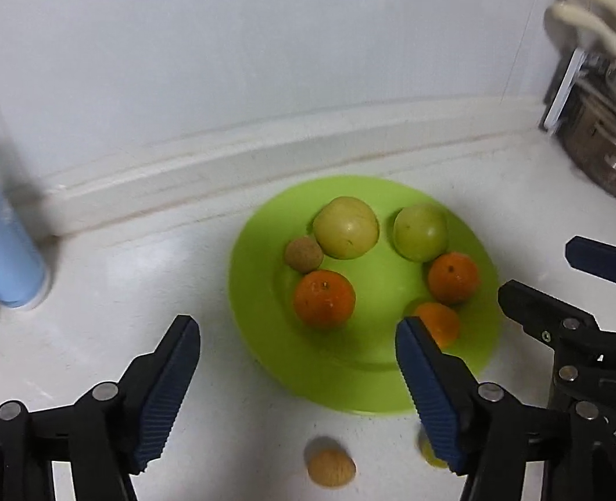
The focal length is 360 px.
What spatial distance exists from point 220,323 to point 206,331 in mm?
13

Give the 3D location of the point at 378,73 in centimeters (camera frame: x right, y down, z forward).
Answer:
(7.2, -17.8, 32.6)

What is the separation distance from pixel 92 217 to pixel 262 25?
9.04 inches

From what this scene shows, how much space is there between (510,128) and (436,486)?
19.56 inches

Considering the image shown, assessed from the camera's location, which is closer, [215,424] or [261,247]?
[215,424]

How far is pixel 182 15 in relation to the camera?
210 millimetres

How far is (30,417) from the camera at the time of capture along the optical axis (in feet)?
0.21

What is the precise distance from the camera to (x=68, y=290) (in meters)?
0.26

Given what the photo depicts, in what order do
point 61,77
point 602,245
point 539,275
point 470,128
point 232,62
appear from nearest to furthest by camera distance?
point 602,245 < point 61,77 < point 232,62 < point 539,275 < point 470,128

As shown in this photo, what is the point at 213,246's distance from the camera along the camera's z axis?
30.1 centimetres

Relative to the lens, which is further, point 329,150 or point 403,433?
point 329,150

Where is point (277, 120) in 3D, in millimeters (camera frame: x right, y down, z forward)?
(-29, -124, 324)

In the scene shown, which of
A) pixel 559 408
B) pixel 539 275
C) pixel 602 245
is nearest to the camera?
pixel 559 408

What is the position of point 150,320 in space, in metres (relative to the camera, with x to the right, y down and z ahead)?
(-0.119, 0.055, 0.252)

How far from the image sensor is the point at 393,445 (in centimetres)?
20.9

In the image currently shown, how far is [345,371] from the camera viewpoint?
229 mm

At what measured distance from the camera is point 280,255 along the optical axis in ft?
0.93

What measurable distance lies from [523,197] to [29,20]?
0.52m

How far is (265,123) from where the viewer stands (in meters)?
0.32

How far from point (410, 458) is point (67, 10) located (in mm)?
386

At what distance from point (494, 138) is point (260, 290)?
412 mm

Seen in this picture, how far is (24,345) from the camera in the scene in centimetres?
21.9

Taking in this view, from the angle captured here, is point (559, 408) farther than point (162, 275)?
No
